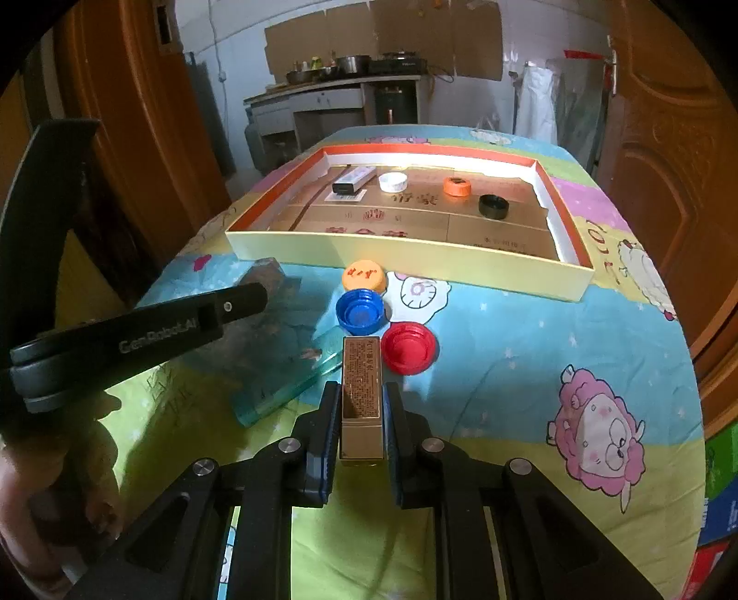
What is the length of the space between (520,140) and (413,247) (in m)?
0.513

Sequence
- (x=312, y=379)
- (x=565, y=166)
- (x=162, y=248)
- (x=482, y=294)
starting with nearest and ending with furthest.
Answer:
(x=312, y=379), (x=482, y=294), (x=162, y=248), (x=565, y=166)

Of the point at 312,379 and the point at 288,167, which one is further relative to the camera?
the point at 288,167

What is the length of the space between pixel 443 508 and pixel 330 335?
0.124m

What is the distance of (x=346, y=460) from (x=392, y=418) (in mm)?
30

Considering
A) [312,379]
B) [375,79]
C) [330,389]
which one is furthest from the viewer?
[375,79]

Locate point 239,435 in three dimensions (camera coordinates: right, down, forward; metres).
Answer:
(-0.071, 0.068, 0.141)

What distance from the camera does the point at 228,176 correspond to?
2.427 meters

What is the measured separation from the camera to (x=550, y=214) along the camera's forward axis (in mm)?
230

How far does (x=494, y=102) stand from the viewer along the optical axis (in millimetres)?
1382

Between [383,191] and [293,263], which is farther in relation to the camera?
[383,191]

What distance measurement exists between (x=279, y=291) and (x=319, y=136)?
204.2 cm

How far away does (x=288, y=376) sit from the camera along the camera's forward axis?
0.153m

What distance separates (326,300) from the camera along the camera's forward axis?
0.200m

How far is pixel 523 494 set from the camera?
0.176 feet

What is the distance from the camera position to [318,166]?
1.153ft

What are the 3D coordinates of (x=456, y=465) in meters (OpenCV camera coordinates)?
(0.026, 0.041, 0.068)

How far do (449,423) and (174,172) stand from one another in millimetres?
366

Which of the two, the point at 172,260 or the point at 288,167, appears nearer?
the point at 172,260

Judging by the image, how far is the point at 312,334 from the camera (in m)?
0.182

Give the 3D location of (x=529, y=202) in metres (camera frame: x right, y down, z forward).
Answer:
(0.181, -0.124, 0.255)

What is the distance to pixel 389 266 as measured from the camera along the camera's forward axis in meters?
0.201

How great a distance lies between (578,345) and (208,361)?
0.821ft
